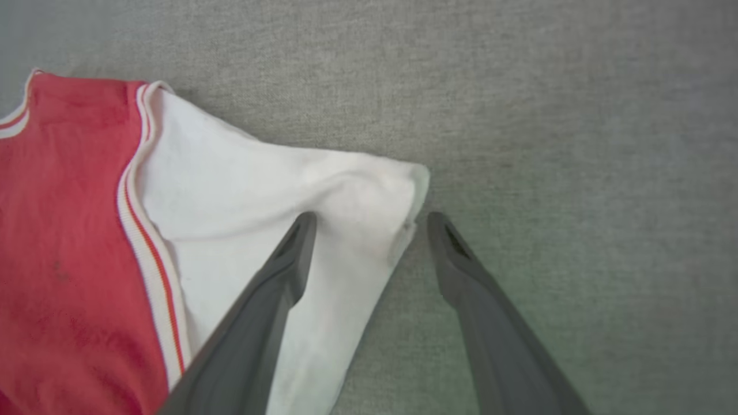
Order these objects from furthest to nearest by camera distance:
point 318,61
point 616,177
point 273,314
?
point 318,61
point 616,177
point 273,314

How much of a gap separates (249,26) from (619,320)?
188 mm

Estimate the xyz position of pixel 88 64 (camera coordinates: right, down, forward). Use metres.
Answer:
(-0.155, -0.078, 0.147)

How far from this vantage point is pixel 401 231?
0.105 metres

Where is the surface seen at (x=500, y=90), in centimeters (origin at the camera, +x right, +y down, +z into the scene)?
(4.9, -4.2, 10.3)

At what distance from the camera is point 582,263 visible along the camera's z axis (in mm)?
96

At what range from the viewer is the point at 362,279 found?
0.110m

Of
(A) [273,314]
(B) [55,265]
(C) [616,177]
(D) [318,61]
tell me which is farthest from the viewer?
(B) [55,265]

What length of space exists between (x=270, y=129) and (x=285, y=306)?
7.5cm

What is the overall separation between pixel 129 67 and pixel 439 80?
15.5 cm

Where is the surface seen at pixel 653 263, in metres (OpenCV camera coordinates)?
(0.098, 0.020, 0.091)

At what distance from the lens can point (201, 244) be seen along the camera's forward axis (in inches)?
4.93

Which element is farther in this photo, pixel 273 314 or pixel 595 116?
pixel 595 116

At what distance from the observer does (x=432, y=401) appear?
10.5cm

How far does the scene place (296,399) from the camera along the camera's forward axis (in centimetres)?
11.4

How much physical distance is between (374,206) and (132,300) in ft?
0.424

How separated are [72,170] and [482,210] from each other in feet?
0.674

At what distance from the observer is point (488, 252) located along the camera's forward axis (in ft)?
0.333

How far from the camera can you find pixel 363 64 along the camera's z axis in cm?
11.3

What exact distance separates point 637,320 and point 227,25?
204 mm

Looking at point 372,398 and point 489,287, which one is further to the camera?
point 372,398

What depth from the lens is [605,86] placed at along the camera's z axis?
0.096 meters
